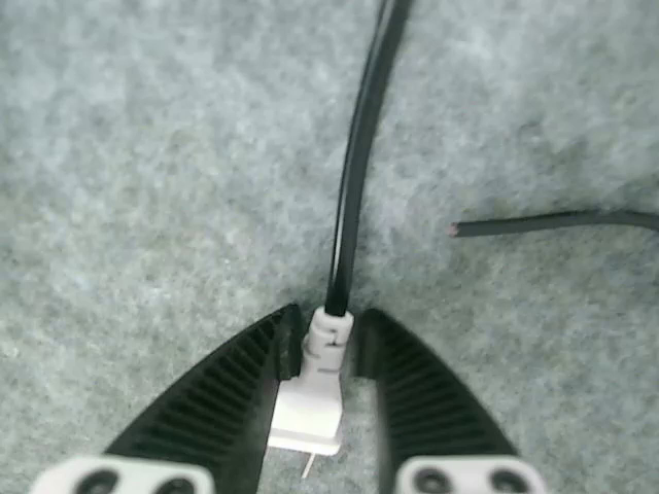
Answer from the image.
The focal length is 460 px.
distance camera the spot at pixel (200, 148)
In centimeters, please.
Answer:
10.2 centimeters.
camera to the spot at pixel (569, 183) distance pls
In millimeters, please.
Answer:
106 millimeters.
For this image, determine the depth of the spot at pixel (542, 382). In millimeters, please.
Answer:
128 millimeters.
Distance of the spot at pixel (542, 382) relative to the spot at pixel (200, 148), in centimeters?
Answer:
10.7 centimeters.
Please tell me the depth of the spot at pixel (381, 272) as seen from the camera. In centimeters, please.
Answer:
11.4 centimeters.
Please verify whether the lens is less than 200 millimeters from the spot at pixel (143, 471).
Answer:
Yes.
